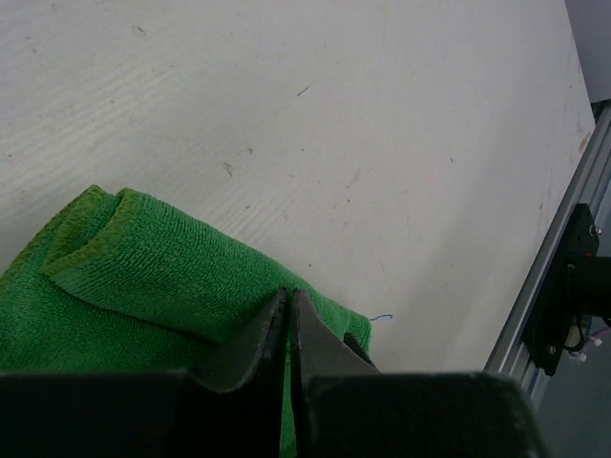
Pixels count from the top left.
Compute the depth of pixel [109, 282] in camera coordinates. [metres] No need to be exact.

Around 0.11m

How far apart are pixel [592, 93] and pixel [109, 282] in real space, point to point in metres? No need to be exact.

Around 0.66m

How much more distant than pixel [531, 167] is pixel [592, 93] in metres? No need to be exact.

Around 0.16m

distance camera pixel [36, 209]
[metres] No need to be exact.

Around 0.13m

